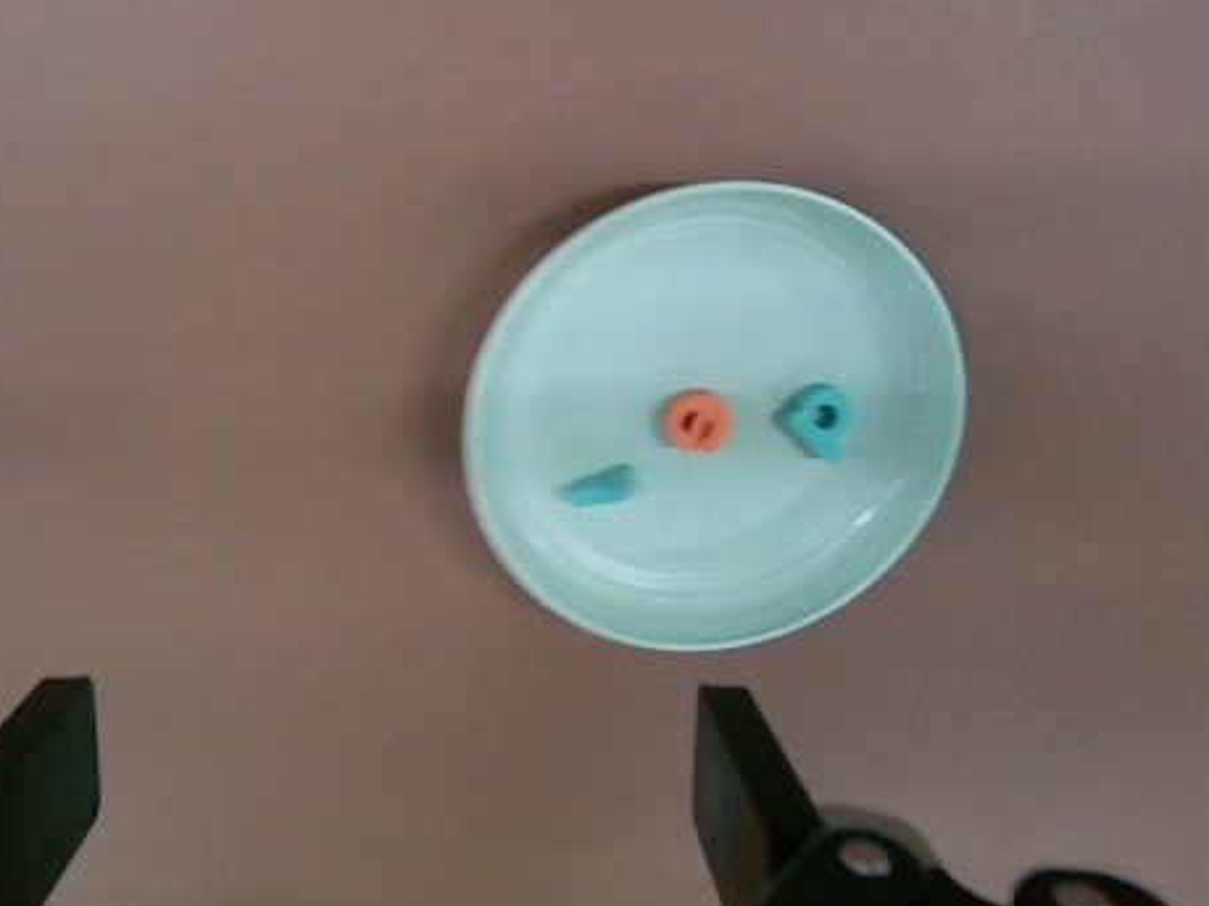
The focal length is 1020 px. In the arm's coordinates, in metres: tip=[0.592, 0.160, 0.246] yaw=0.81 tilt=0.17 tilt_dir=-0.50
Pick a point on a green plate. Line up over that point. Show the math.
Green plate: pixel (728, 267)
Where the gripper would land: (411, 313)
Offset right in the image ~ 0.124 m
Offset up in the image ~ 0.017 m
Image right, in the arm's axes = (cos(yaw), sin(yaw)) = (cos(0.81), sin(0.81)) = (0.689, 0.724)
Image up, in the arm's axes = (-sin(yaw), cos(yaw)) = (-0.724, 0.689)
Move = offset right * image right + offset up * image up = 0.124 * (0.689, 0.724) + 0.017 * (-0.724, 0.689) = (0.073, 0.101) m
Target = tip + move = (0.592, 0.160) + (0.073, 0.101) = (0.665, 0.261) m
Length of the move = sqrt(0.073**2 + 0.101**2) = 0.125 m
Lined up before the move (within 0.02 m)? 0.125 >= 0.02, so no
